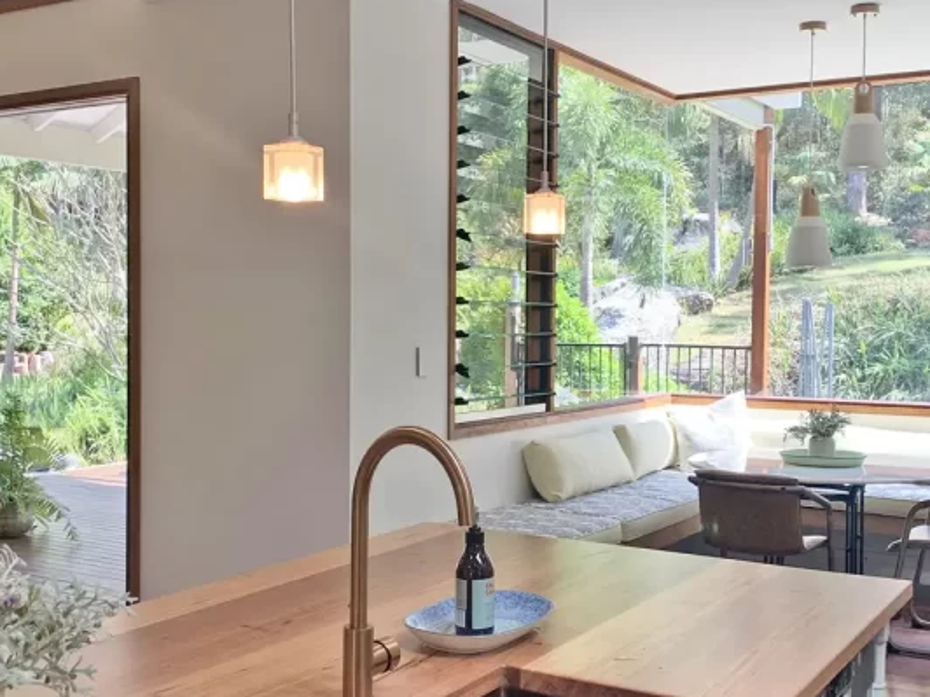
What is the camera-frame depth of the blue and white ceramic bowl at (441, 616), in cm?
195.9
